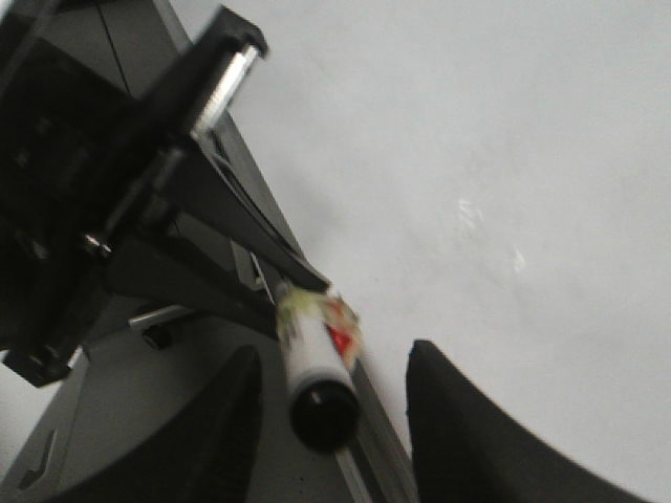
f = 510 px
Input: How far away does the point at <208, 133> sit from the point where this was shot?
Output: 196mm
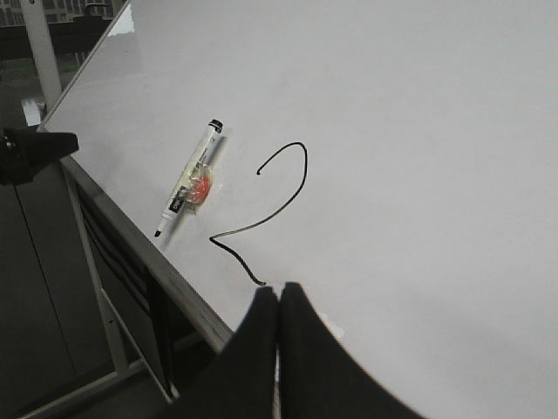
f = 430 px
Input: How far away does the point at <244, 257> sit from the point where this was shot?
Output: 380mm
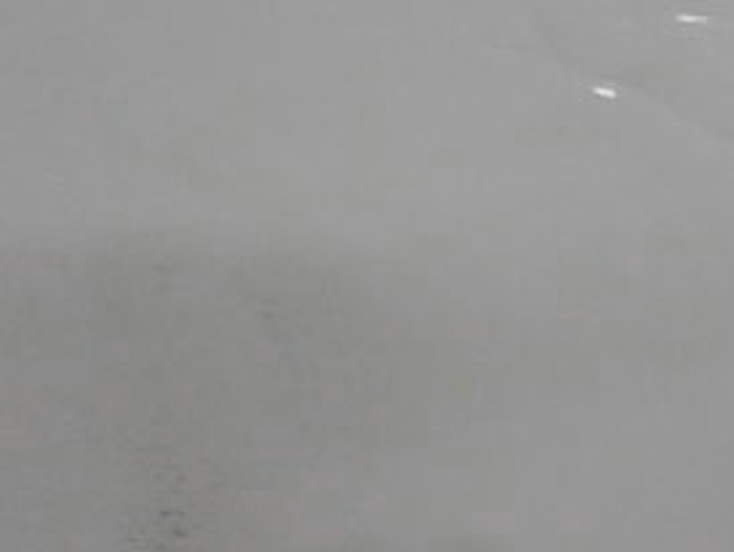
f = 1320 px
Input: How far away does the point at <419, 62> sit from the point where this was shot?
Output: 174mm
